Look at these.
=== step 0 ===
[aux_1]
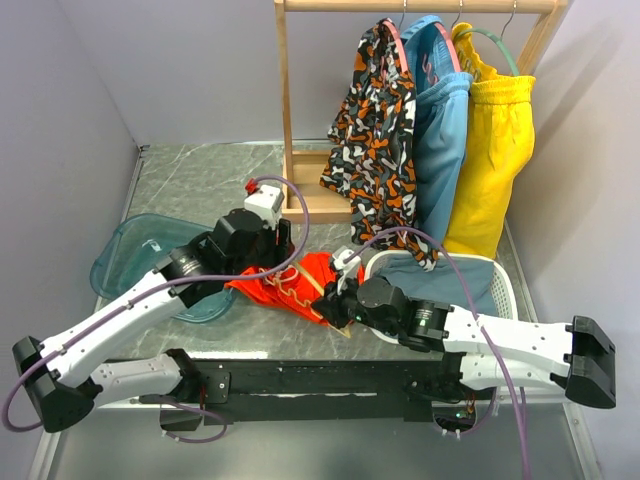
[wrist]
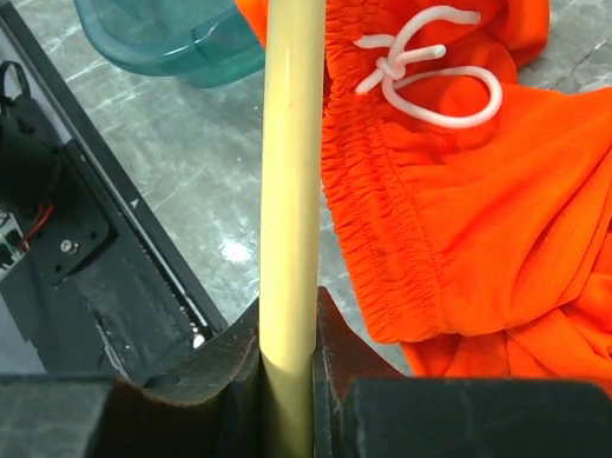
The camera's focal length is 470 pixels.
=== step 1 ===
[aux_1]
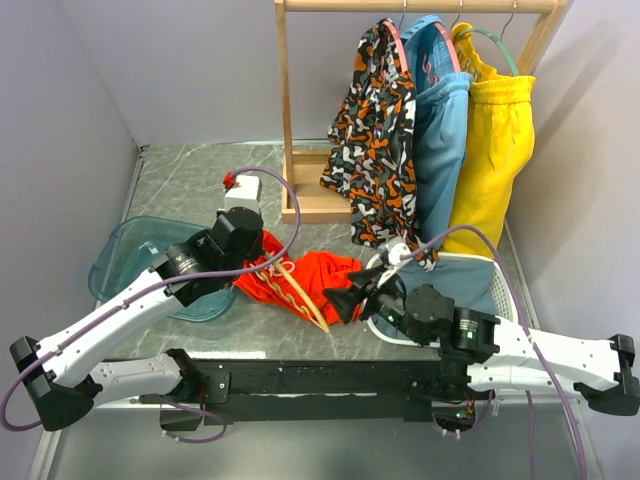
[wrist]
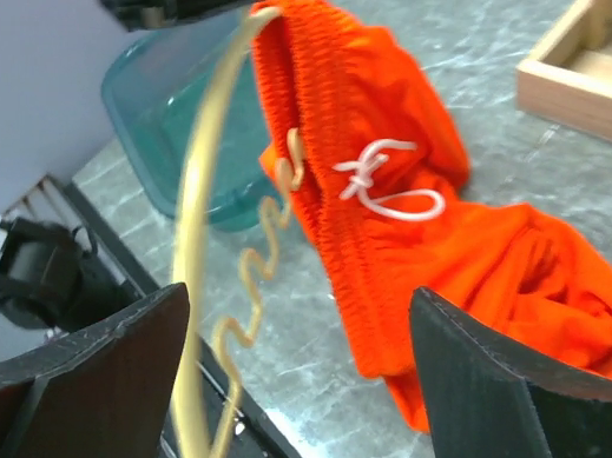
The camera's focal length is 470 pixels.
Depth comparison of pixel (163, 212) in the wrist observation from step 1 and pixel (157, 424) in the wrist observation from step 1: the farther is pixel (163, 212) in the wrist observation from step 1.
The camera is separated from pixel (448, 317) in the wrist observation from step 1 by 11.1 cm.
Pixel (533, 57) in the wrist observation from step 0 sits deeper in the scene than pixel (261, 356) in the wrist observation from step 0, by 21.3 cm.
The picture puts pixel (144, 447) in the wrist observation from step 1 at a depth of 11.3 cm.
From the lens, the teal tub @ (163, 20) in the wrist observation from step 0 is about 43.2 cm away.
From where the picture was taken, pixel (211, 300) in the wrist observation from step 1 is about 48.1 cm away.
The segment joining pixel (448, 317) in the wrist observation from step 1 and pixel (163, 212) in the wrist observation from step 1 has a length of 38.8 cm.
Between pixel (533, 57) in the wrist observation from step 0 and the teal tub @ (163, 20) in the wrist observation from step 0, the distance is 32.0 cm.
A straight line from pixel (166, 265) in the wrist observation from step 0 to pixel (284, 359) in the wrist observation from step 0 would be 28.7 cm long.
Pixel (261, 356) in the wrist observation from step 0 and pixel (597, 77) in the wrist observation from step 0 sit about 30.8 cm from each other.
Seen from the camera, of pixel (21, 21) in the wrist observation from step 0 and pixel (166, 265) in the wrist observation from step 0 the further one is pixel (21, 21) in the wrist observation from step 0.
